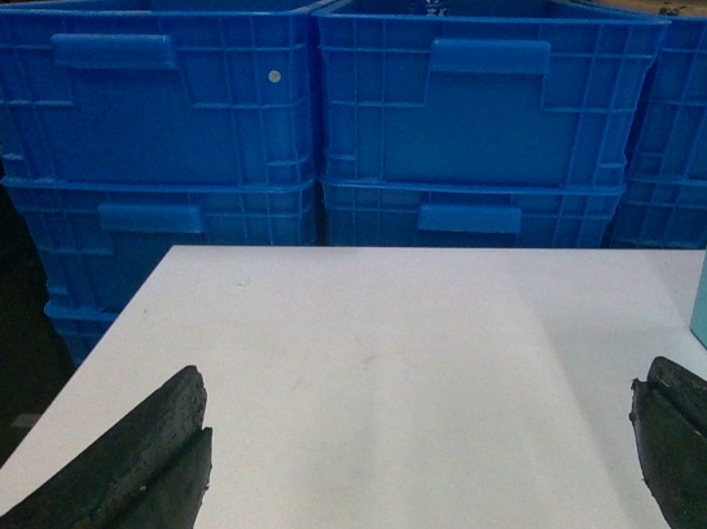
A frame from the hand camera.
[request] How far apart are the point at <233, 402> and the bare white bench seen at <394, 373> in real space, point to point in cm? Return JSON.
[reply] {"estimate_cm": 11.1}
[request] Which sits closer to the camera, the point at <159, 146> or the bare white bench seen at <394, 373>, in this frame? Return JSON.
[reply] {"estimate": "bare white bench seen at <394, 373>"}
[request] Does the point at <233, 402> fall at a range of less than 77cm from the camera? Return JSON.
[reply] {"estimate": true}
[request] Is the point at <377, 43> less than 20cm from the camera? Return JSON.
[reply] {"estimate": false}
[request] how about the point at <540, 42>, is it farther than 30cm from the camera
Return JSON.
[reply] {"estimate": true}
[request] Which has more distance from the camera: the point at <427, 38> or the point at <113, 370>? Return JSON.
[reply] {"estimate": "point at <427, 38>"}
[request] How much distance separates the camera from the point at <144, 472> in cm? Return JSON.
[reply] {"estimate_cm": 7.8}
